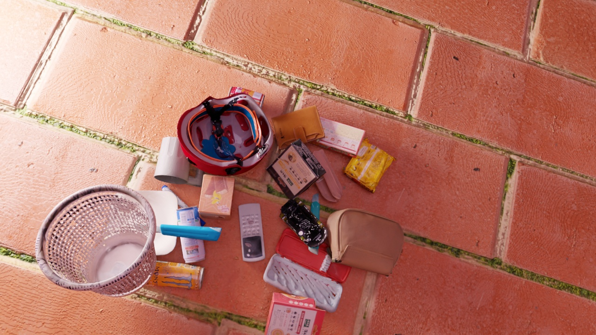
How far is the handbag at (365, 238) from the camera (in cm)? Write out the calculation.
Endpoints: (326, 225), (403, 245)
Real span ~ 20.1 cm
Apparent span = sqrt((403 - 326)**2 + (245 - 225)**2) = 80 px
Focal length ~ 430 px
Depth = focal length * real span / apparent span = 430 * 20.1 / 80 = 108.0 cm
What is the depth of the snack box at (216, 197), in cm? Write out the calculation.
Endpoints: (218, 175), (213, 218)
Real span ~ 10.7 cm
Apparent span = sqrt((218 - 213)**2 + (218 - 175)**2) = 43 px
Depth = focal length * real span / apparent span = 430 * 10.7 / 43 = 107.0 cm
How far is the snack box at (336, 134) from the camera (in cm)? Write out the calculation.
Endpoints: (319, 118), (365, 133)
Real span ~ 13.1 cm
Apparent span = sqrt((365 - 319)**2 + (133 - 118)**2) = 48 px
Depth = focal length * real span / apparent span = 430 * 13.1 / 48 = 117.4 cm
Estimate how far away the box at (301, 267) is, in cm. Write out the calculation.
Endpoints: (271, 257), (342, 290)
Real span ~ 19.9 cm
Apparent span = sqrt((342 - 271)**2 + (290 - 257)**2) = 78 px
Depth = focal length * real span / apparent span = 430 * 19.9 / 78 = 109.7 cm
